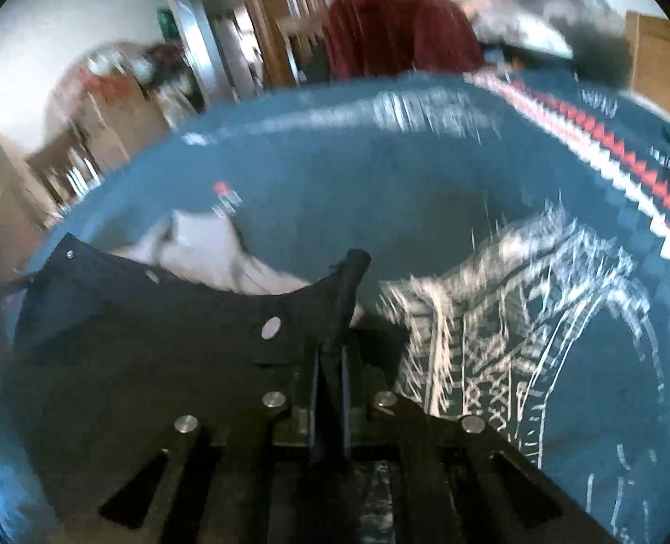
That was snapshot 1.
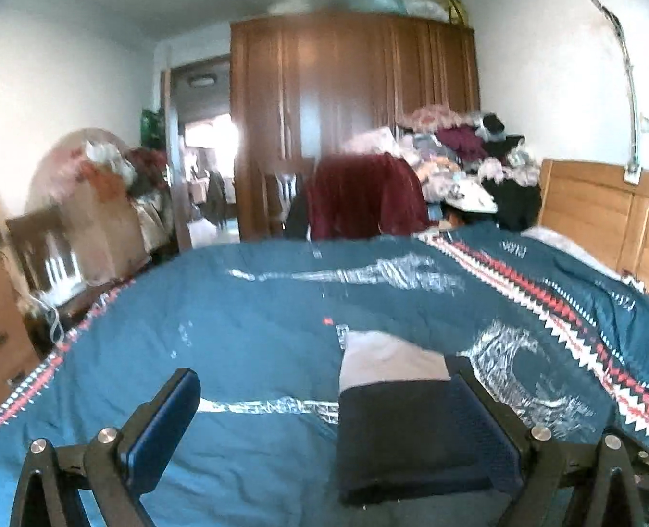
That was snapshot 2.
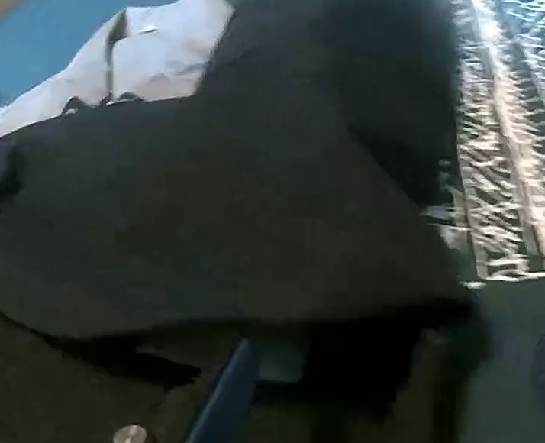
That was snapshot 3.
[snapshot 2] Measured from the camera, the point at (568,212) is 1092mm away.
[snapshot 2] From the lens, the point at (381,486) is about 284mm away.
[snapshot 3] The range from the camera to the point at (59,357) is 192mm.
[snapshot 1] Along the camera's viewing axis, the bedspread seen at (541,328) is 145mm out.
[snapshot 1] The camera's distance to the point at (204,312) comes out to 222mm.
